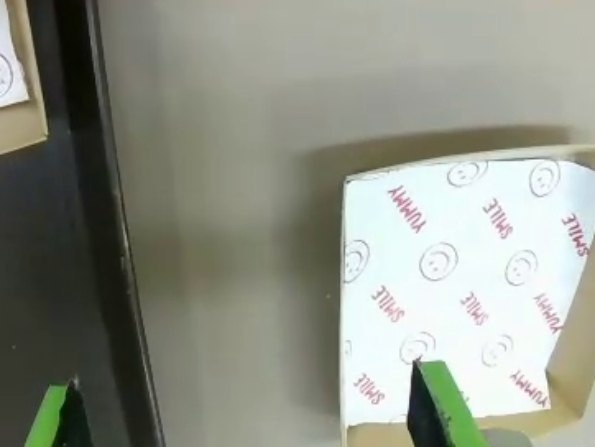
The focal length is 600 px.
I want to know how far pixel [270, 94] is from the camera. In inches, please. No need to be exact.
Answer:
approx. 9in
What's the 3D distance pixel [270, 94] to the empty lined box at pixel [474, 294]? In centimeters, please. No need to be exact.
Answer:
approx. 13cm
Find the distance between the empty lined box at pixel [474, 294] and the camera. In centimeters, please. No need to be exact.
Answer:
approx. 27cm
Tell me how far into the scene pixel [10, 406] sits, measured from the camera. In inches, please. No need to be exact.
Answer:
approx. 9in
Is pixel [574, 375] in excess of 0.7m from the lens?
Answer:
no
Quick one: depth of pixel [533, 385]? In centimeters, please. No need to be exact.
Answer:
approx. 30cm
